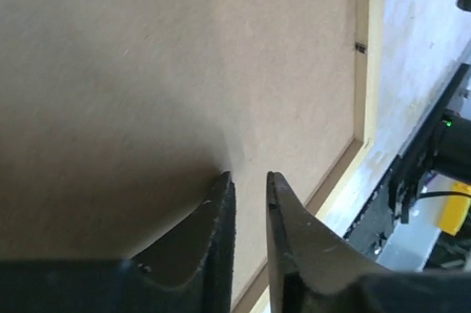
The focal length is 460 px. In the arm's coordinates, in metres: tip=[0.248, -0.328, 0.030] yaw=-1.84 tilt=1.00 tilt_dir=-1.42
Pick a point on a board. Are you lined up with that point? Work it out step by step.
Board: pixel (60, 30)
Where the gripper would land if lowered straight down: (221, 170)
Gap right in the picture ≈ -0.047 m
Gap up in the picture ≈ 0.062 m
Picture right, in the arm's axes = (cos(yaw), sin(yaw)) = (cos(-1.84), sin(-1.84)) = (-0.266, -0.964)
Picture up, in the arm's axes = (-sin(yaw), cos(yaw)) = (0.964, -0.266)
Move = gap right * picture right + gap up * picture up = -0.047 * (-0.266, -0.964) + 0.062 * (0.964, -0.266) = (0.072, 0.029) m
New position = tip + move = (0.248, -0.328) + (0.072, 0.029) = (0.320, -0.299) m
Length of the move = sqrt(0.072^2 + 0.029^2) = 0.078 m
Lined up (within 0.02 m)? 0.078 >= 0.02, so no
